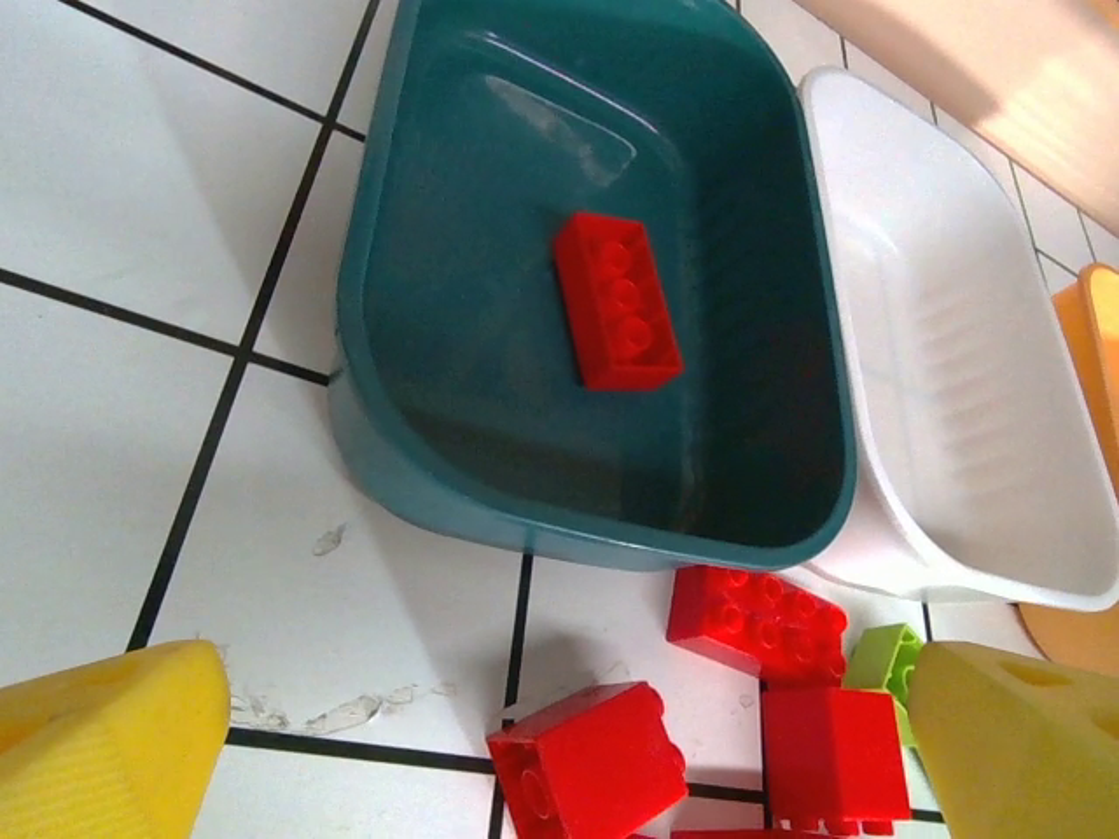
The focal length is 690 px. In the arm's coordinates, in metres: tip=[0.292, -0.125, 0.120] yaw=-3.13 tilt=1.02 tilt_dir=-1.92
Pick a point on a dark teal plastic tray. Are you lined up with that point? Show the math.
Dark teal plastic tray: pixel (527, 112)
Spot straight below the gripper: (347, 716)
Error right in the picture ≈ 0.040 m
Error up in the picture ≈ 0.241 m
Picture right, in the arm's axes = (cos(yaw), sin(yaw)) = (cos(-3.13), sin(-3.13)) = (-1.000, -0.012)
Picture up, in the arm's axes = (-sin(yaw), cos(yaw)) = (0.012, -1.000)
Move = error right × picture right + error up × picture up = 0.040 × (-1.000, -0.012) + 0.241 × (0.012, -1.000) = (-0.037, -0.241) m
Goal = tip + move = (0.292, -0.125) + (-0.037, -0.241) = (0.255, -0.366) m
Distance to move = √((-0.037)² + (-0.241)²) = 0.244 m
Lined up (within 0.02 m)? 0.244 ≥ 0.02, so no
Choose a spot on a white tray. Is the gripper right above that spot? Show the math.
White tray: pixel (985, 502)
Spot straight below the gripper: (347, 716)
Error right in the picture ≈ 0.289 m
Error up in the picture ≈ 0.105 m
Picture right, in the arm's axes = (cos(yaw), sin(yaw)) = (cos(-3.13), sin(-3.13)) = (-1.000, -0.012)
Picture up, in the arm's axes = (-sin(yaw), cos(yaw)) = (0.012, -1.000)
Move = error right × picture right + error up × picture up = 0.289 × (-1.000, -0.012) + 0.105 × (0.012, -1.000) = (-0.288, -0.108) m
Goal = tip + move = (0.292, -0.125) + (-0.288, -0.108) = (0.004, -0.233) m
Distance to move = √((-0.288)² + (-0.108)²) = 0.308 m
Lined up (within 0.02 m)? 0.308 ≥ 0.02, so no
